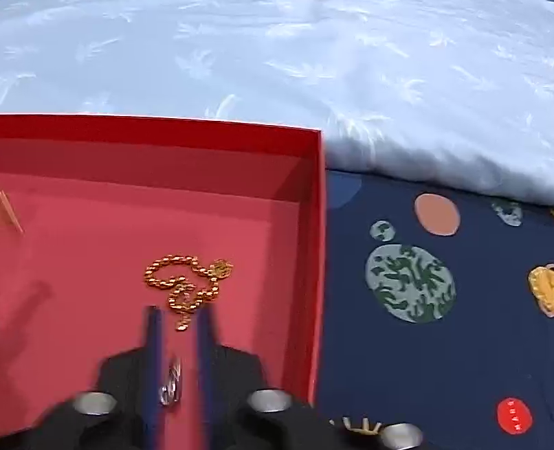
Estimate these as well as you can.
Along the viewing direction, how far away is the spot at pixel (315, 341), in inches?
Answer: 5.0 inches
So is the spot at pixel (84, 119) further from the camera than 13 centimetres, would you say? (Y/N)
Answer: Y
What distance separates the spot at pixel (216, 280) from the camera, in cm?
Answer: 20.1 centimetres
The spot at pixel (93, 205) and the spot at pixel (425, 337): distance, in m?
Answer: 0.194 metres
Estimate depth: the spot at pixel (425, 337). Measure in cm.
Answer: 19.0 centimetres
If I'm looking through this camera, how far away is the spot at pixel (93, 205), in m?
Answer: 0.230 metres
